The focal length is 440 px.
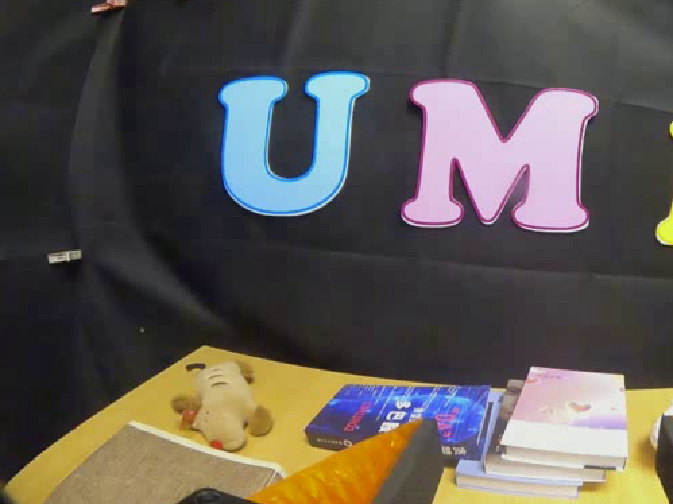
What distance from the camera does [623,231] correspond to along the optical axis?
0.719 meters

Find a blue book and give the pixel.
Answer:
(397,418)

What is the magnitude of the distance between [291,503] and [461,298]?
0.802m

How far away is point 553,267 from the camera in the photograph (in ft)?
2.555

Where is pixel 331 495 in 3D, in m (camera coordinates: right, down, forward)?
(-0.010, 0.070, 0.101)

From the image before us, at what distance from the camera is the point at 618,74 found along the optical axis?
2.206 feet

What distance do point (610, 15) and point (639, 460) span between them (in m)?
0.959

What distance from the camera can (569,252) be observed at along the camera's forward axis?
76.3 cm

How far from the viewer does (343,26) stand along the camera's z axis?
84.9 centimetres

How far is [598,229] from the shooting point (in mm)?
737

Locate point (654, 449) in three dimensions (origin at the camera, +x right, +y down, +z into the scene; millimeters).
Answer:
(429, 357, 472)

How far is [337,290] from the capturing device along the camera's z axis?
0.946 meters

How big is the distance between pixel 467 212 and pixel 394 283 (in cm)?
22.2

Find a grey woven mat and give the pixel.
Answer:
(149, 489)

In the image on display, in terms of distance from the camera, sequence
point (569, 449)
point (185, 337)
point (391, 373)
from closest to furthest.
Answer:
1. point (569, 449)
2. point (391, 373)
3. point (185, 337)

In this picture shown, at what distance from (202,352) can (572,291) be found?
86.7cm

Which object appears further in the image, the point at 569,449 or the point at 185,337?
the point at 185,337

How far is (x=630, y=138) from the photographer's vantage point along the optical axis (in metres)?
0.686

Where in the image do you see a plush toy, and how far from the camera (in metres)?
[224,402], 0.690 metres

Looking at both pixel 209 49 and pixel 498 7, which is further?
pixel 209 49
